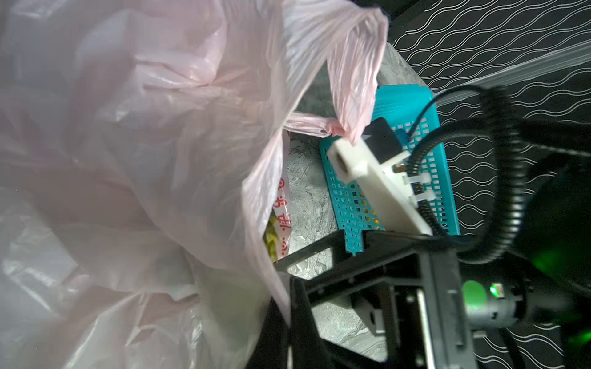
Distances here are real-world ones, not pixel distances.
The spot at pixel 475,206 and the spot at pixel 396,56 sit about 49.3 cm from each other.
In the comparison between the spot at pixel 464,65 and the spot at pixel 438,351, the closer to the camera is the spot at pixel 438,351.
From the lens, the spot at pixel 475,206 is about 63.9 cm away.
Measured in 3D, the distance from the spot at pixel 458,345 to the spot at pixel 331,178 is 24.3 cm.
